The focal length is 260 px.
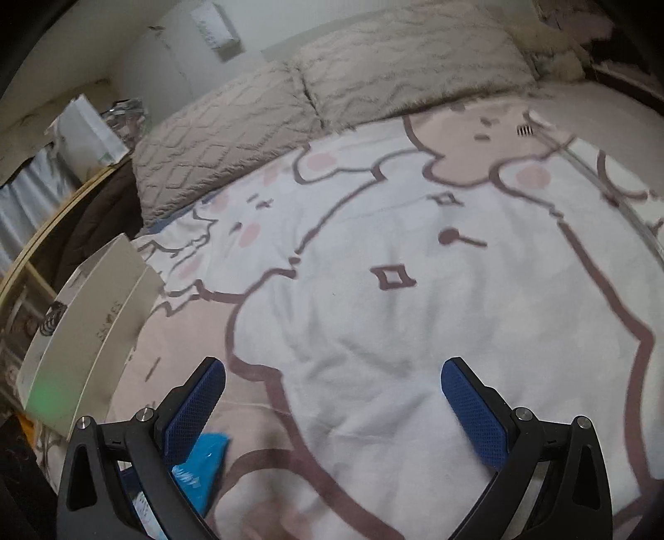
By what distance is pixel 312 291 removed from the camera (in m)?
0.19

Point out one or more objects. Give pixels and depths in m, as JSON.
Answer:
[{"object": "bedspread", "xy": [415, 332], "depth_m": 0.136}]

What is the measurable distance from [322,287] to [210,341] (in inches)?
4.34

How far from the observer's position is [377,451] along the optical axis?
0.10 metres

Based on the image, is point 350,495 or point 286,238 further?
point 286,238

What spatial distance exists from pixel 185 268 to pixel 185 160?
473mm

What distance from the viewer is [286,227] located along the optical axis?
278 mm

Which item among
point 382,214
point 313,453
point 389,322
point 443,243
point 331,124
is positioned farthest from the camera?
point 331,124

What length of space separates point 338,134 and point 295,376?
14.03 inches

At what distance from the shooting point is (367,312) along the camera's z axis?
15.8 centimetres

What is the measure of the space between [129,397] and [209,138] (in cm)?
67.6

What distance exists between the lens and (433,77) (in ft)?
1.44

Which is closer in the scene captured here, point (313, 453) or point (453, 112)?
point (313, 453)

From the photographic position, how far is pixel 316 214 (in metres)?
0.27

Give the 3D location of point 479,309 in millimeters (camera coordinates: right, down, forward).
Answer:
(81, 13, 127)

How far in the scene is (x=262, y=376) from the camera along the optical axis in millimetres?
154

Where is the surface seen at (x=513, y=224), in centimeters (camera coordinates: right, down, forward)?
(13.5, -4.6, 15.4)

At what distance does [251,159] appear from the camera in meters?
0.58
